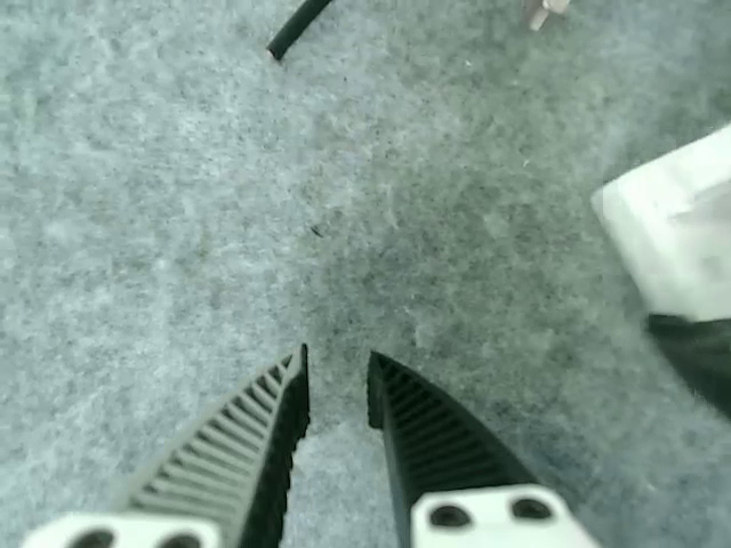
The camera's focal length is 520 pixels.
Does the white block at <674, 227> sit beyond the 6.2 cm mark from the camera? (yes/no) Yes
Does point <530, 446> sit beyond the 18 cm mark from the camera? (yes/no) No
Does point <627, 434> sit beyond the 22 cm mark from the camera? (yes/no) No
